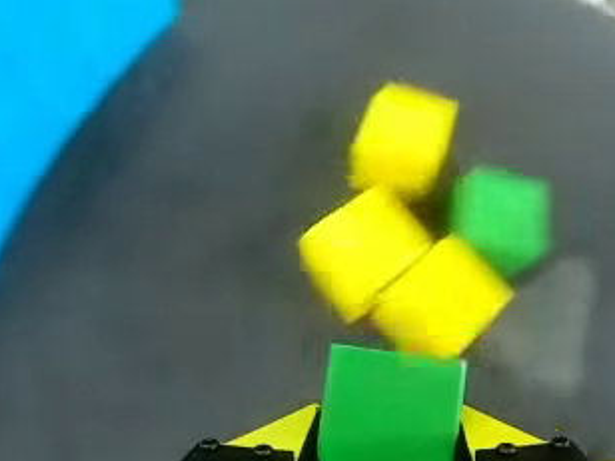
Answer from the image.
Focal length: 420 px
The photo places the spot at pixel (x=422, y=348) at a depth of 12.6 centimetres.
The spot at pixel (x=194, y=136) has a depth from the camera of 19.3 centimetres.
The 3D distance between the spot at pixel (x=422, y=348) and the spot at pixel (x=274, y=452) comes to 6.2 centimetres.
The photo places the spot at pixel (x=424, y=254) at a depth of 13.2 centimetres.
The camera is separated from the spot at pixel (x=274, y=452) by 8.4 centimetres.
